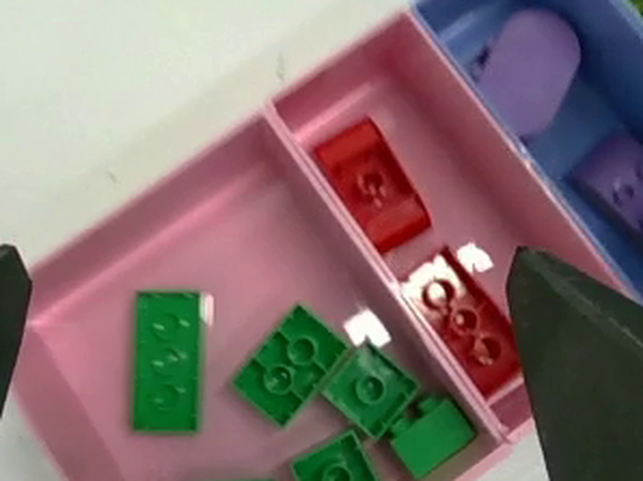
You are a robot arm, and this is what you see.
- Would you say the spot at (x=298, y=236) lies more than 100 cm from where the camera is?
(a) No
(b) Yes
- a
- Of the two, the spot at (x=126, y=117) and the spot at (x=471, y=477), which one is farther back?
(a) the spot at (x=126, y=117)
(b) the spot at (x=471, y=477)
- a
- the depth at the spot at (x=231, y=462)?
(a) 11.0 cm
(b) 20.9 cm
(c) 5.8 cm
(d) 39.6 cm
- d
